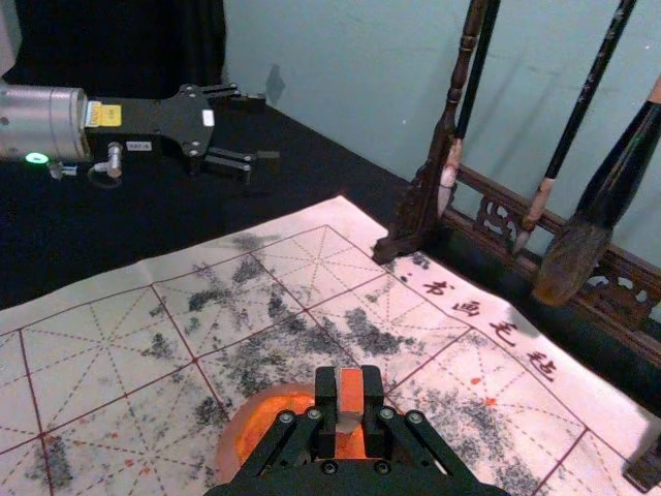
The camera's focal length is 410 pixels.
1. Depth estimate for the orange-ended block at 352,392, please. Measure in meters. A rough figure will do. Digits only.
0.14
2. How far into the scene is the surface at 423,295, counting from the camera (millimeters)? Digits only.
368
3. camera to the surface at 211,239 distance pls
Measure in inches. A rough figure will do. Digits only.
16
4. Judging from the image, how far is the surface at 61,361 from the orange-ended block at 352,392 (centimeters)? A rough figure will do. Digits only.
24
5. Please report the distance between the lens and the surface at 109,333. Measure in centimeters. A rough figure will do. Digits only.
31
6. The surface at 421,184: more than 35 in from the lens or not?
nope
